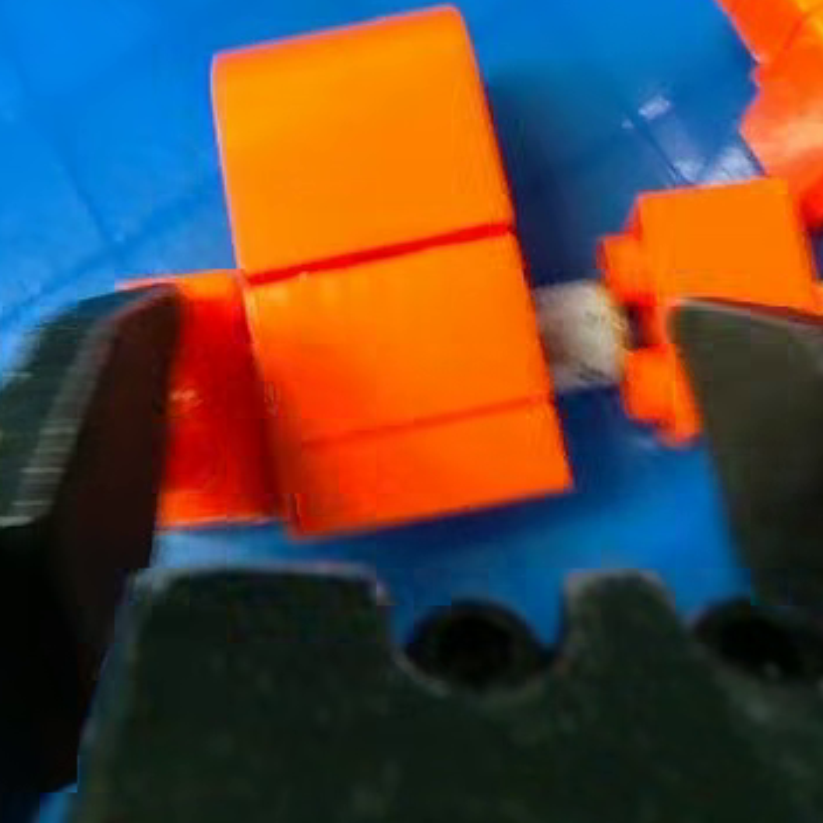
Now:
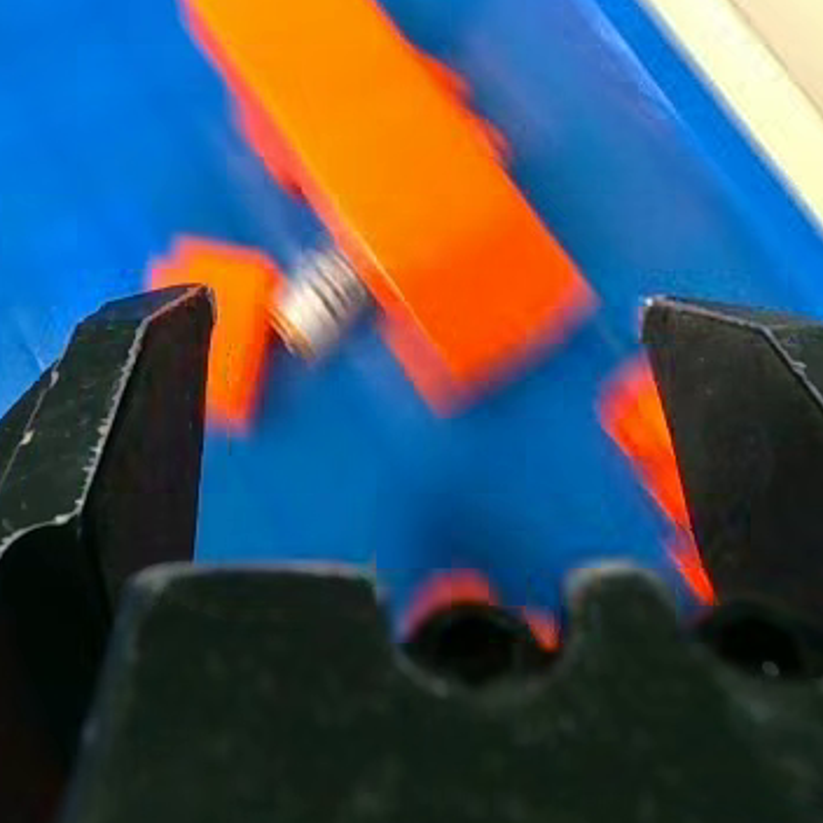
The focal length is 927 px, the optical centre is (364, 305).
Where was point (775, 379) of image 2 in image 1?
on the gripper
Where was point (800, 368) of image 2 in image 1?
on the gripper
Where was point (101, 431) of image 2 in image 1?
on the gripper
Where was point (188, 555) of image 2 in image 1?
on the gripper
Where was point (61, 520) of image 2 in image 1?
on the gripper
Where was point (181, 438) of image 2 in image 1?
on the gripper
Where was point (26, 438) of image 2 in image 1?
on the gripper
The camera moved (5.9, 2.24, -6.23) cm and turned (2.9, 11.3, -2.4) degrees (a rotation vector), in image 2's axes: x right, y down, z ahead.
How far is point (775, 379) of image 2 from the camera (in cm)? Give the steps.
In image 1: it moves with the camera, so can't triangulate
Depth ≈ 7.8 cm
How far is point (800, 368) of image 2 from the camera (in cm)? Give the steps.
In image 1: it moves with the camera, so can't triangulate
Depth ≈ 7.5 cm
